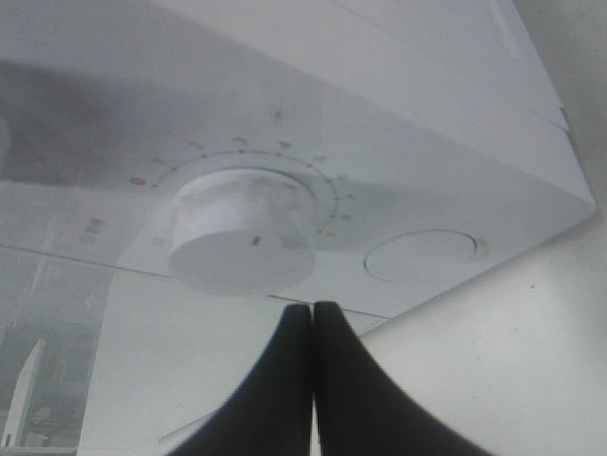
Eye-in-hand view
Operator: camera to the round door button at [420, 256] distance pls
Report lengths in m. Answer in JSON.
Robot: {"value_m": 0.158}
Operator: Pixel [600, 59] is how far from the camera? Report lengths in m. Answer in JSON.
Robot: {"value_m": 0.181}
Operator: Can you tell if pixel [19, 77] is more than 0.12 m away from the camera? Answer in JSON.
Robot: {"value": false}
Operator: Between pixel [152, 329] and pixel [531, 166], which is at greater depth? Answer in JSON.
Robot: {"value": "pixel [152, 329]"}
